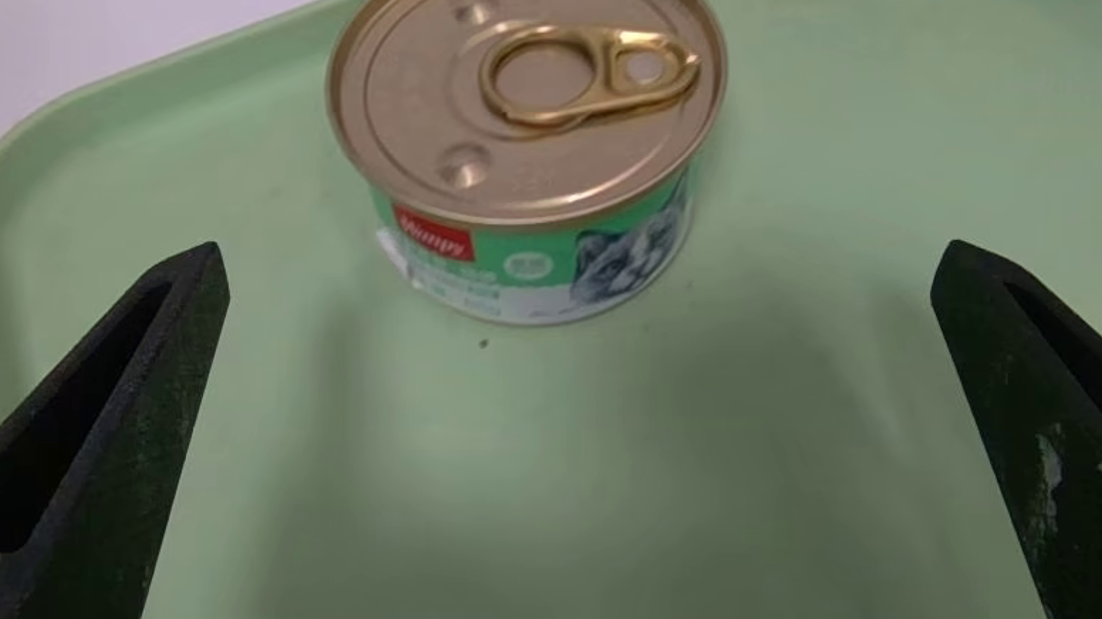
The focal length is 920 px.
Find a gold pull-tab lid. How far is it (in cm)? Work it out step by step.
Location: (644, 66)
Opposite edges: (480, 78), (696, 78)
Size in the image = 696 - 480 = 216 px
Actual size ≈ 3.6 cm
Depth = focal length · actual size / size in the image = 920 · 3.6 / 216 = 15.3 cm
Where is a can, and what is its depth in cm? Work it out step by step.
Location: (524, 80)
Opposite edges: (328, 73), (695, 168)
Size in the image = √((695 - 328)² + (168 - 73)²) = 379 px
Actual size ≈ 6.4 cm
Depth = focal length · actual size / size in the image = 920 · 6.4 / 379 = 15.5 cm
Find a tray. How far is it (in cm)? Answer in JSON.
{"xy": [594, 558], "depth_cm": 14.6}
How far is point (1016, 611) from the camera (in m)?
0.136
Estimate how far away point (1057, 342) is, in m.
0.097
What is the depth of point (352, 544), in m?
0.151
